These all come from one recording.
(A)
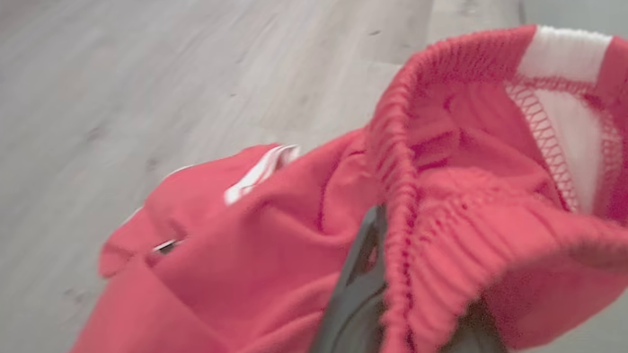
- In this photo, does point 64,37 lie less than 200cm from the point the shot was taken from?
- yep
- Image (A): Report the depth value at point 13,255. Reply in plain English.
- It's roughly 84.0cm from the lens.
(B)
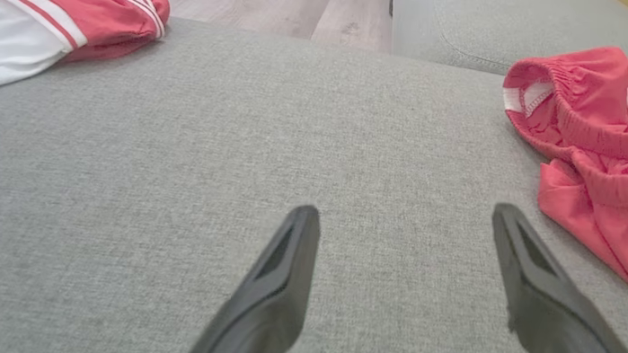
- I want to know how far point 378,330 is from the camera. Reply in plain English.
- 17.6cm or so.
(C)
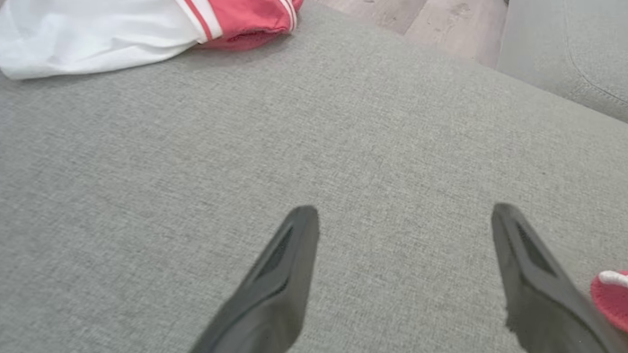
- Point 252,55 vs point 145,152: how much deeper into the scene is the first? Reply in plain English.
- 7.9cm farther.
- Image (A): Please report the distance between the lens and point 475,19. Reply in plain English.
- The camera is 128.0cm from point 475,19.
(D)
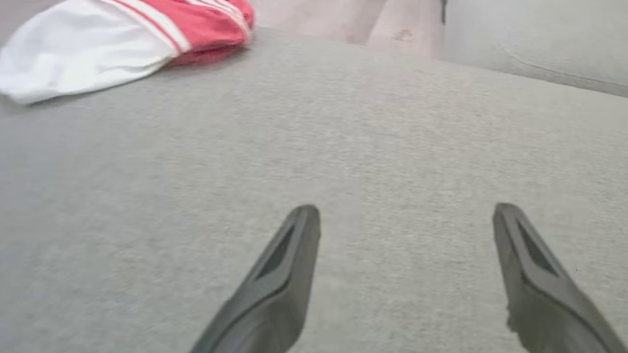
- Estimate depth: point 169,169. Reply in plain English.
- It's about 26.2cm away.
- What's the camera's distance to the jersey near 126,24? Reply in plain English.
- Its depth is about 36.2cm.
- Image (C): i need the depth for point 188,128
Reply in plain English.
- I'd estimate 25.1cm.
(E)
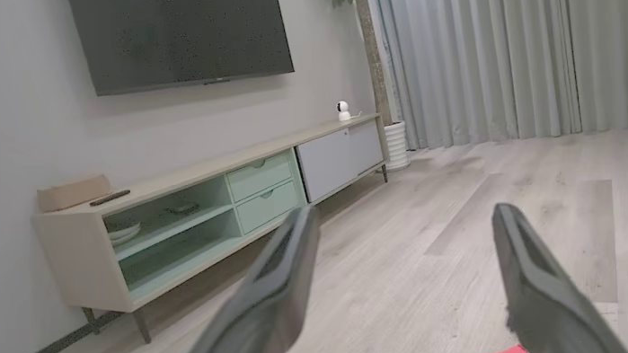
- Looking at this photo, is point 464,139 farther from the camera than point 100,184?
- yep
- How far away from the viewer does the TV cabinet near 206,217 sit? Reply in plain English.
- The camera is 193.3cm from the TV cabinet near 206,217.
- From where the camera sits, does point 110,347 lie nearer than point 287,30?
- yep
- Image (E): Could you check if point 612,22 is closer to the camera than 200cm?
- nope
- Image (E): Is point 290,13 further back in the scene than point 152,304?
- yep
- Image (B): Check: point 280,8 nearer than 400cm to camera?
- yep
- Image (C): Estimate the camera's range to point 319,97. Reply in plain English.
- 28.8cm, roughly.
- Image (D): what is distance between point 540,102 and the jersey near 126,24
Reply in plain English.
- 34.0cm or so.
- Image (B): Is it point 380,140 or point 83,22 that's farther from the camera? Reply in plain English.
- Farther: point 83,22
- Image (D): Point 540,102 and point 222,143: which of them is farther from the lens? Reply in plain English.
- Looks like point 540,102.
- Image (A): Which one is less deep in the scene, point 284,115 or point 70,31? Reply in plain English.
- Closer: point 284,115
